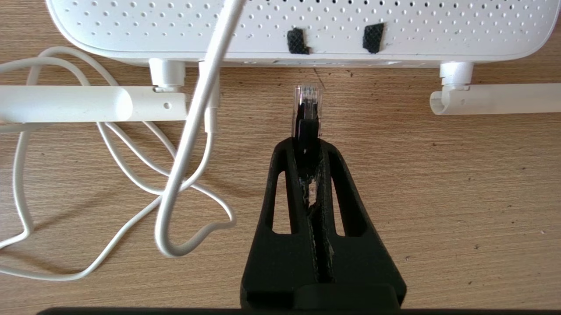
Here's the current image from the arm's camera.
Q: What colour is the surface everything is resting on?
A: The surface is a light brown wood colour.
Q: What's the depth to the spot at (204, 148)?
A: 15.0 cm
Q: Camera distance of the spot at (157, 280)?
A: 16.3 cm
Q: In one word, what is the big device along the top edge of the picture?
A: Router
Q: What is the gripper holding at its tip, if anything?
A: It is holding a clear plastic cable connector.
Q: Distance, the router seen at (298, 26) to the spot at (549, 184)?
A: 19.9 cm
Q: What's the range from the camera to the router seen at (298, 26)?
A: 10.9 cm
